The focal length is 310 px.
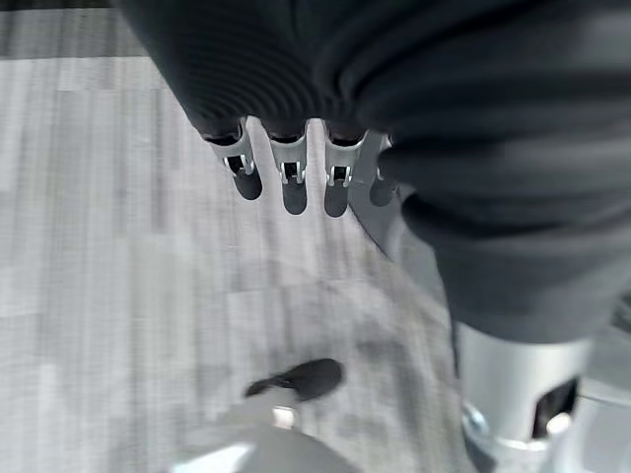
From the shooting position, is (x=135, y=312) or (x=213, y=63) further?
(x=135, y=312)

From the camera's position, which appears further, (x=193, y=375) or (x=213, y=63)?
(x=193, y=375)

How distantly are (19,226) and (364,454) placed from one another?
72.2cm

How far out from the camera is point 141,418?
50.8 centimetres

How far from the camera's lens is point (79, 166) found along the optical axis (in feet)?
1.870

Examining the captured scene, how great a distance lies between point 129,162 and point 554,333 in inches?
27.23

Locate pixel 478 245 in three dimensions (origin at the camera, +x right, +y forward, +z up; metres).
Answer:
(0.031, 0.061, 0.002)

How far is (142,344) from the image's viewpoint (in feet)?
1.741

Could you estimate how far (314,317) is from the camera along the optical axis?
577 mm

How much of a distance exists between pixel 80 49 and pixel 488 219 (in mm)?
855

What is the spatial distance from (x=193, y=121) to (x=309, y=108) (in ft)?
0.147

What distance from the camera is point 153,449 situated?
0.502 metres

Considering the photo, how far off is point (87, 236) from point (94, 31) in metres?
0.433

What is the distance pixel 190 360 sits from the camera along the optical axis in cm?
53.6

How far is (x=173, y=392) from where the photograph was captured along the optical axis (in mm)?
522

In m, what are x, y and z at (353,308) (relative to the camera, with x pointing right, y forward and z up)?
(0.059, 0.590, -0.104)

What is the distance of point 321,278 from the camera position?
0.594 metres

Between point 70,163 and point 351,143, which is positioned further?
point 70,163

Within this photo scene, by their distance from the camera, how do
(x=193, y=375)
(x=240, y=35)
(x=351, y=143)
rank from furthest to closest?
(x=193, y=375)
(x=351, y=143)
(x=240, y=35)

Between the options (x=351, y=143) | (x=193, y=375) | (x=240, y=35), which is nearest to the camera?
(x=240, y=35)

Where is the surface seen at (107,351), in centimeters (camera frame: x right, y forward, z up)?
(-36.1, 52.1, -16.3)

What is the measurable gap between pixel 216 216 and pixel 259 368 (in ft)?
0.962

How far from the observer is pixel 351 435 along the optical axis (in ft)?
1.786
